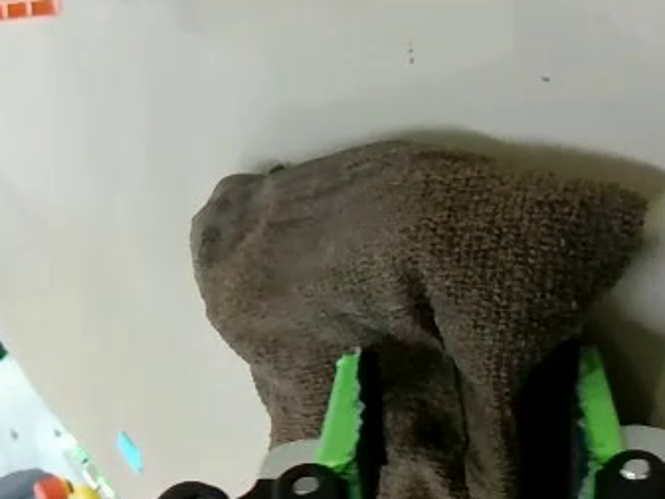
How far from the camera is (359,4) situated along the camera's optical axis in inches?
6.87

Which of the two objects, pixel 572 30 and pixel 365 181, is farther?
pixel 365 181

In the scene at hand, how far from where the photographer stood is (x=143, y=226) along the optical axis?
290 millimetres

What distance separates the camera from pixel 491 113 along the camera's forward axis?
0.158 meters

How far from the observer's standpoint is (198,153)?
0.245 metres

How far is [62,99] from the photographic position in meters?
0.312

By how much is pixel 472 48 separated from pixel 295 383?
91 mm

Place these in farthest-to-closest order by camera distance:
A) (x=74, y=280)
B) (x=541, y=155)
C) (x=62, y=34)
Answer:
(x=74, y=280) > (x=62, y=34) > (x=541, y=155)

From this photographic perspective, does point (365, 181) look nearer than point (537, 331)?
No

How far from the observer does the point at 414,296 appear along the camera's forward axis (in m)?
0.144

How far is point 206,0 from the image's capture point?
0.216 meters

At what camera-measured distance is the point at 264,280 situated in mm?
183

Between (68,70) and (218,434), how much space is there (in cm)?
17.3

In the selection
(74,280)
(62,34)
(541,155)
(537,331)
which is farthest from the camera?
(74,280)

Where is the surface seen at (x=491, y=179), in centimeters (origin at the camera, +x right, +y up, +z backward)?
(3.2, 1.4, -14.1)

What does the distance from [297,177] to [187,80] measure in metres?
0.071

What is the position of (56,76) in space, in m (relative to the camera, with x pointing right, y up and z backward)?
(-0.127, 0.078, -0.308)

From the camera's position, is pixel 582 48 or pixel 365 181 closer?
pixel 582 48

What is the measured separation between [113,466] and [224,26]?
1.043 feet

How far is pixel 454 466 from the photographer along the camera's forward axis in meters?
0.155

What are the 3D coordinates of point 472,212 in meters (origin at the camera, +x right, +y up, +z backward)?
(0.027, 0.007, -0.136)

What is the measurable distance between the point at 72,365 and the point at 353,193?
0.312m

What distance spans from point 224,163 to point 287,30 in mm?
57
